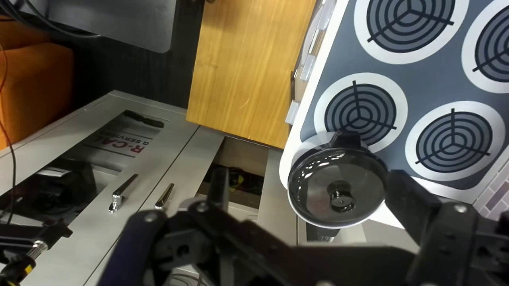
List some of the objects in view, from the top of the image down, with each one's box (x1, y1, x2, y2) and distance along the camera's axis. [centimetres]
wooden board: [187, 0, 315, 148], 86.1 cm
toy stove: [280, 0, 509, 203], 35.5 cm
gray metal panel: [10, 0, 176, 53], 48.7 cm
orange sofa: [0, 21, 74, 144], 91.6 cm
white cabinet: [0, 92, 198, 286], 60.7 cm
gray metal panel: [257, 149, 297, 245], 86.5 cm

